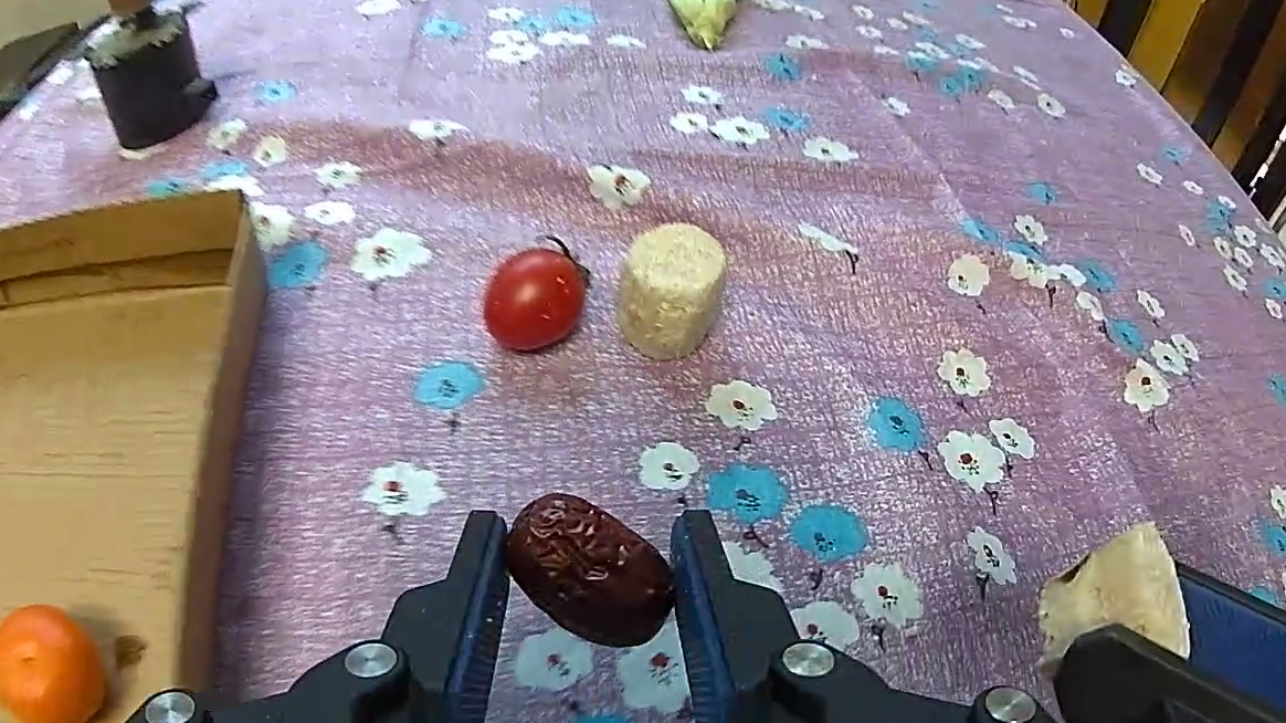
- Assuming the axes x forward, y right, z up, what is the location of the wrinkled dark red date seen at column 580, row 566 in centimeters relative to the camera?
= (10.8, -0.1, -3.4)
